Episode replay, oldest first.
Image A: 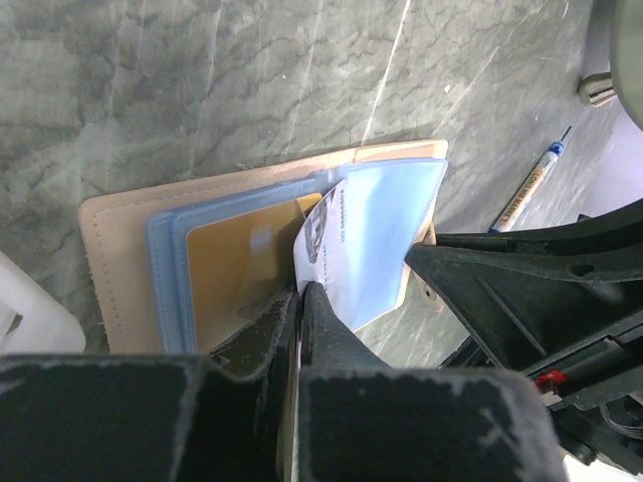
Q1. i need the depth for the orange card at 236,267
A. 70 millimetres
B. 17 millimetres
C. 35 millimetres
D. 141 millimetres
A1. D. 141 millimetres

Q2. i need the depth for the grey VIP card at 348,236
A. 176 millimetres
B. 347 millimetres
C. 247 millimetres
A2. A. 176 millimetres

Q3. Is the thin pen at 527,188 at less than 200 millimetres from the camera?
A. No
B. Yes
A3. A. No

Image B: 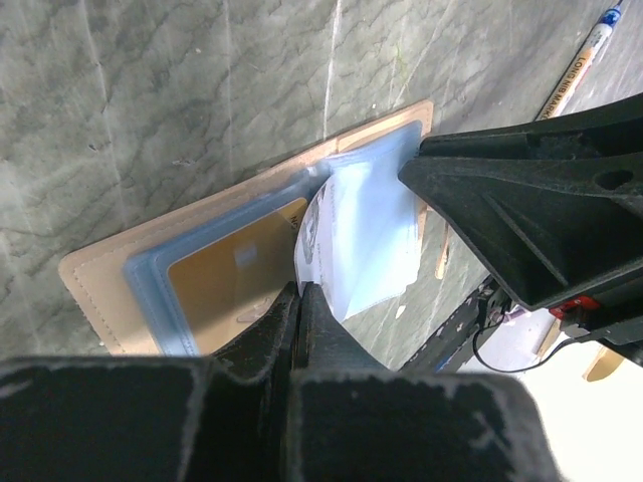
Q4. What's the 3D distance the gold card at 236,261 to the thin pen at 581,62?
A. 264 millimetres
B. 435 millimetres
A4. A. 264 millimetres

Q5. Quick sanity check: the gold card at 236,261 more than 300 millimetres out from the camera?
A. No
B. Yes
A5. A. No

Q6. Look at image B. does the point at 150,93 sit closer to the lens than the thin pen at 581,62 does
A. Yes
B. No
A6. A. Yes

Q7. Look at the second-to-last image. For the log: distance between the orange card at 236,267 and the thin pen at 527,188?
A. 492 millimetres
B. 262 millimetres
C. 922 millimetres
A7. B. 262 millimetres

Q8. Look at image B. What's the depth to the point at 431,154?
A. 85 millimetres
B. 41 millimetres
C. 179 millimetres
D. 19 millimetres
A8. C. 179 millimetres

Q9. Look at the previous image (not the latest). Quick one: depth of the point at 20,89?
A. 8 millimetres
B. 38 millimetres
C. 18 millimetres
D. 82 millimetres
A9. D. 82 millimetres

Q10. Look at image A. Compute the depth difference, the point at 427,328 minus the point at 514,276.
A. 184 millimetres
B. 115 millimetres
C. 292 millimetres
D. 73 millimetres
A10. B. 115 millimetres

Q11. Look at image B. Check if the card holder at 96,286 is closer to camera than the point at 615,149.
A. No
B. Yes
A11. B. Yes

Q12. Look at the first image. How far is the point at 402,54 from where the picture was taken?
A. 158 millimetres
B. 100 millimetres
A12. A. 158 millimetres

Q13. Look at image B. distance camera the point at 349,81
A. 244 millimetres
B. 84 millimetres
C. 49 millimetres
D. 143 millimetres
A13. D. 143 millimetres

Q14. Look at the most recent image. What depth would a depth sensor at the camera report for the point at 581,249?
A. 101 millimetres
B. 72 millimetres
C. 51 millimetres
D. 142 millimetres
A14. D. 142 millimetres

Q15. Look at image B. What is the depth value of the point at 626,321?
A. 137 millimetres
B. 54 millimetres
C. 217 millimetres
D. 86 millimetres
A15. A. 137 millimetres

